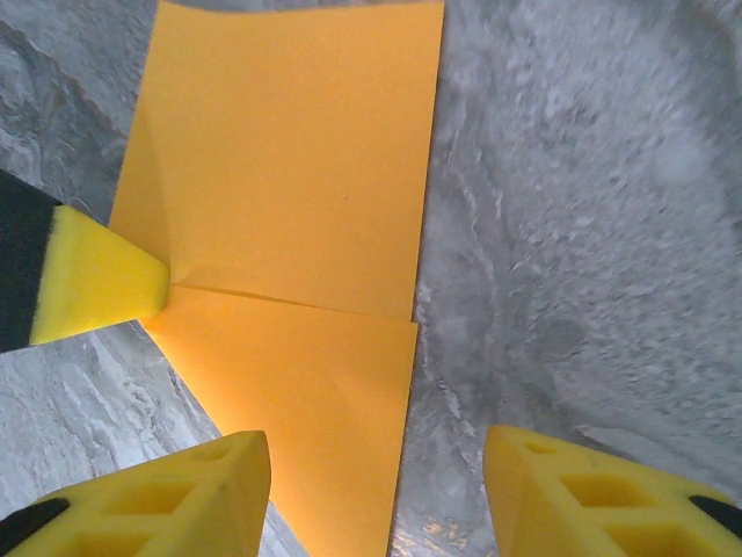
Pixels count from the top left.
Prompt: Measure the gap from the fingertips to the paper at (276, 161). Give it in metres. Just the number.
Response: 0.101

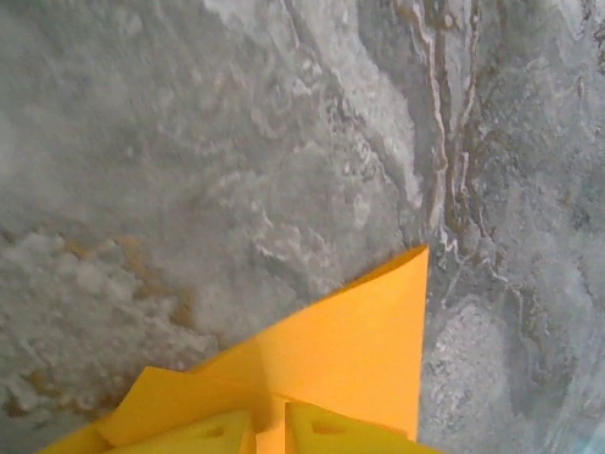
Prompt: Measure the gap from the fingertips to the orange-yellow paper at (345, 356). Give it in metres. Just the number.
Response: 0.026

